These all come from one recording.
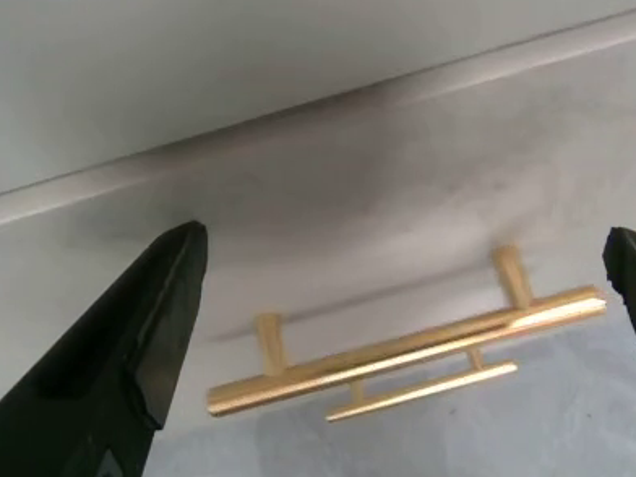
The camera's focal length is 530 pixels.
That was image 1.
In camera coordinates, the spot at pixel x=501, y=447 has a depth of 22.4 in.
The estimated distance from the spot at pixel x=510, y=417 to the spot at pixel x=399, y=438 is 5.1 in.
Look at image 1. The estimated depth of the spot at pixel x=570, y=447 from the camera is 21.7 in.
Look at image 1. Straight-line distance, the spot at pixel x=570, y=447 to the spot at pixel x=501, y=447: 2.9 in.
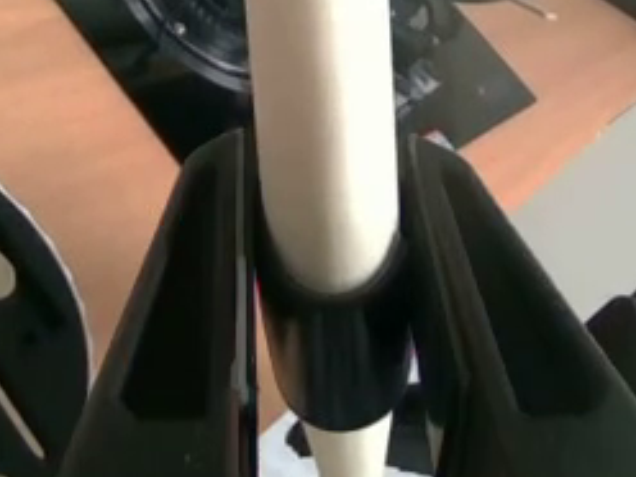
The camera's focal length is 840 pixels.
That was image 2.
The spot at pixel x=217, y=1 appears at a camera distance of 27.4 in.
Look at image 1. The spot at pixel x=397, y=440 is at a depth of 23.7 in.
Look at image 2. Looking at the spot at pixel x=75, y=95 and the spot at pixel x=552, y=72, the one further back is the spot at pixel x=552, y=72.
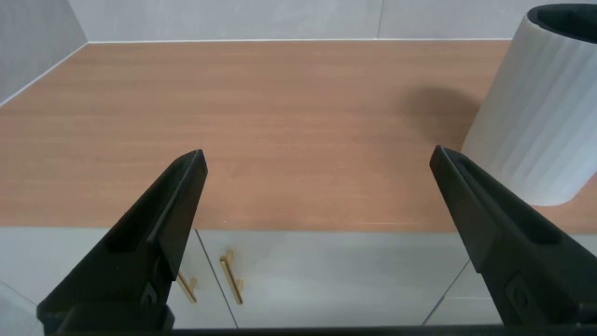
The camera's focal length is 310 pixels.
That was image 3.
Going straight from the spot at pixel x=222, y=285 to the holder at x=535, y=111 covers 19.1 in.
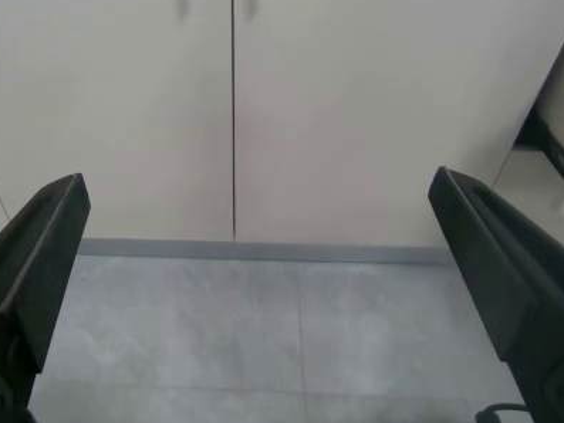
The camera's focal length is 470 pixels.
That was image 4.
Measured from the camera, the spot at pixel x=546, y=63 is 24.3 in away.
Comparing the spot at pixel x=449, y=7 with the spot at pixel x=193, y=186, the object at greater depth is the spot at pixel x=193, y=186.
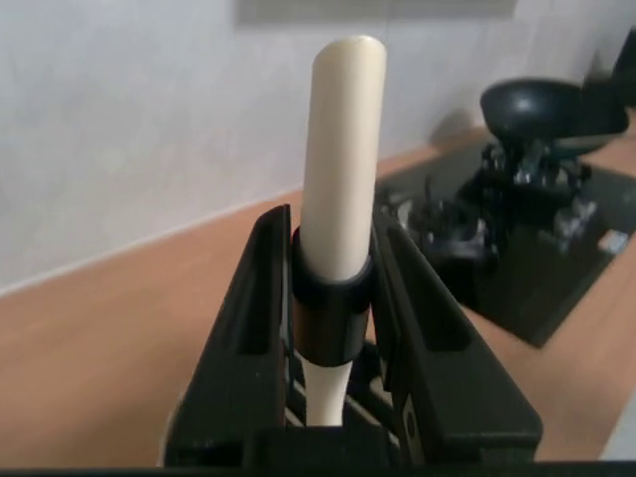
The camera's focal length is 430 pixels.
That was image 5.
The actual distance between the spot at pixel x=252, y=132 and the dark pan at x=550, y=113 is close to 26.9 in.
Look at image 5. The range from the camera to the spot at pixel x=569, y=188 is 31.8 in.
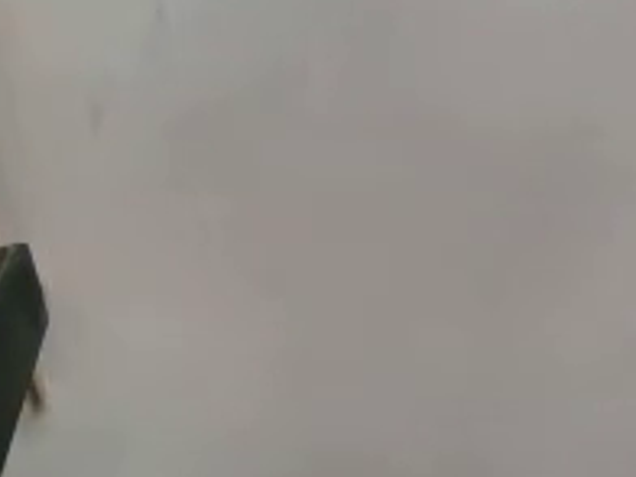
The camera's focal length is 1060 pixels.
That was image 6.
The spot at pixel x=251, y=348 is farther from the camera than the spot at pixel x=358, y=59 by 2.7 in.
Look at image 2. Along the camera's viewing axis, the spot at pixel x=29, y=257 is 9.5 in out.
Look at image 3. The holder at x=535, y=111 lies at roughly 12.1 in from the camera.
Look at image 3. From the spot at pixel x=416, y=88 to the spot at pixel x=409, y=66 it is 4.0 in.
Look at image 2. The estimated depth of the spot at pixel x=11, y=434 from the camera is 8.3 in.
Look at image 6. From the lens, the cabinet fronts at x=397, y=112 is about 10.3 in away.
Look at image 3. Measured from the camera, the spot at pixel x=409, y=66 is 26.6 in away.
